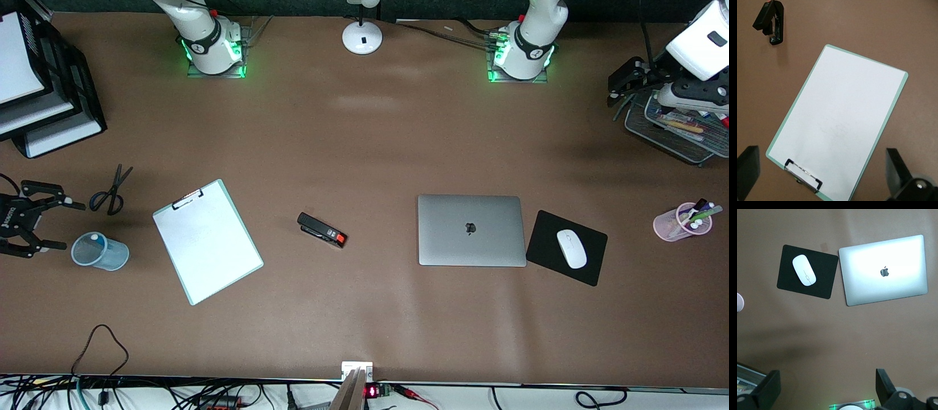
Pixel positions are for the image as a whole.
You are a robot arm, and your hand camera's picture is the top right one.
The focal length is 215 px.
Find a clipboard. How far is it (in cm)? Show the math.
Position in the image: (837, 120)
Endpoints: (804, 184), (864, 58)
Apparent span = sqrt((864 - 804)^2 + (184 - 58)^2) = 140 px
Physical span: about 30.3 cm
Depth = focal length * physical span / apparent span = 215 * 30.3 / 140 = 46.5 cm
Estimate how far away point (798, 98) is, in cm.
52.4
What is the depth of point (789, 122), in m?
0.51
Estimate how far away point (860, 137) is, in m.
0.44
